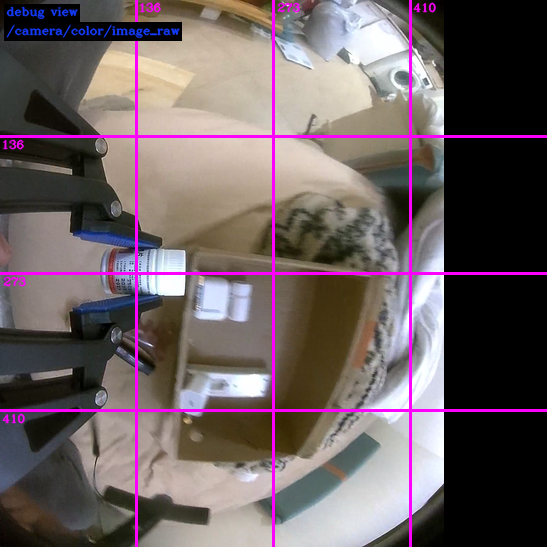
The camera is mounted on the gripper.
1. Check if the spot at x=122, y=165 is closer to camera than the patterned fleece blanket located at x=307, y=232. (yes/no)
Yes
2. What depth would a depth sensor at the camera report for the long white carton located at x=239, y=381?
I'd say 26.7 cm.
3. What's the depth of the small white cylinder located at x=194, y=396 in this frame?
21.9 cm from the camera.
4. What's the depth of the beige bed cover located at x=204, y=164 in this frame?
About 23.4 cm from the camera.
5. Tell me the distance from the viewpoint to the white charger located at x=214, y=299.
Its depth is about 25.0 cm.
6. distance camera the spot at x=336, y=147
65.2 cm or so.
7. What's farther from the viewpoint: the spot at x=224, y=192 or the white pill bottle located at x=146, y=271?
the spot at x=224, y=192
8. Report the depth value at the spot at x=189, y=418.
It's 23.2 cm away.
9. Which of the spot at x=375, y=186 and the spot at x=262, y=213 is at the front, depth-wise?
The spot at x=262, y=213 is closer to the camera.
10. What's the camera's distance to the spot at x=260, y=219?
It's roughly 27.2 cm from the lens.
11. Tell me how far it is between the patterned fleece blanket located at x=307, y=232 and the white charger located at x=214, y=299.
~14.6 cm
